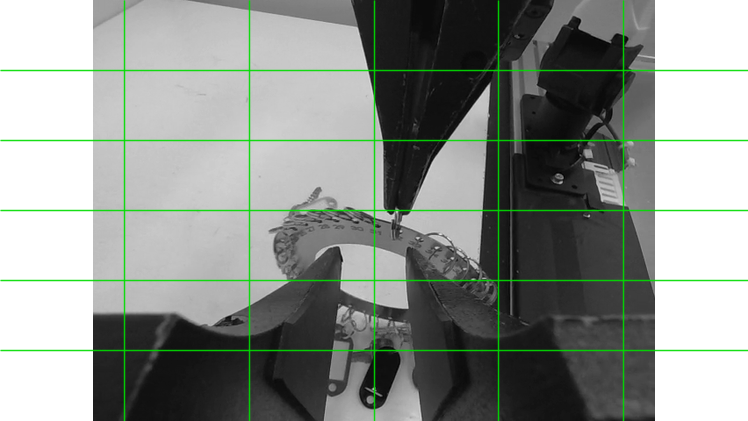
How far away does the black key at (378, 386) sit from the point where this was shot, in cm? 26.7 cm
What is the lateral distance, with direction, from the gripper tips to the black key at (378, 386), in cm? 0.4 cm right
